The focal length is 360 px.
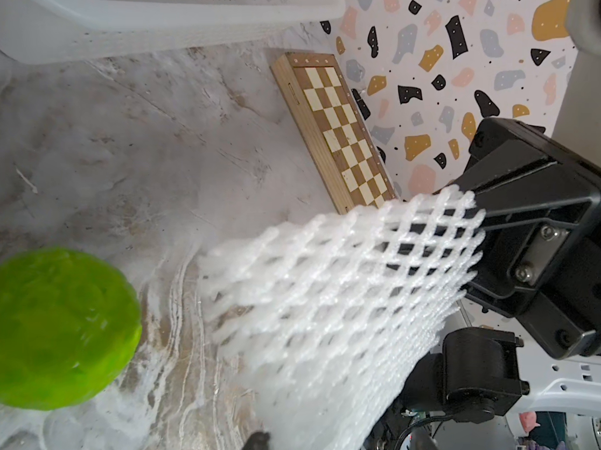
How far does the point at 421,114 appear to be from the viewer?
2.004 feet

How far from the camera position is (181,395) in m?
0.260

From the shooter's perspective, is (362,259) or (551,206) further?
(551,206)

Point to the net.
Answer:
[336,300]

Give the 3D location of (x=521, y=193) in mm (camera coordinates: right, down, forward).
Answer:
(86, -11, 132)

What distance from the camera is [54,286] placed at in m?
0.175

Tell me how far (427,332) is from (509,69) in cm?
54.5

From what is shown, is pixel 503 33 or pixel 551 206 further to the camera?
pixel 503 33

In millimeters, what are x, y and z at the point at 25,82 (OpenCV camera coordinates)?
(-171, -83, 256)

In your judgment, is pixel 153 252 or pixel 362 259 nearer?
pixel 362 259

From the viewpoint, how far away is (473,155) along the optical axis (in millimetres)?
182

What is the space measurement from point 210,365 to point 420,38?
54.5 centimetres

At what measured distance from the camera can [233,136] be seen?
37.4 cm

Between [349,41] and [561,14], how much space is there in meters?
0.317

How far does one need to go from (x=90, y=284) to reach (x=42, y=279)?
18 millimetres

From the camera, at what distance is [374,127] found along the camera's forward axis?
659mm

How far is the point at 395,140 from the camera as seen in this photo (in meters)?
0.648

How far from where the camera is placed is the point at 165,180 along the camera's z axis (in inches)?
12.02
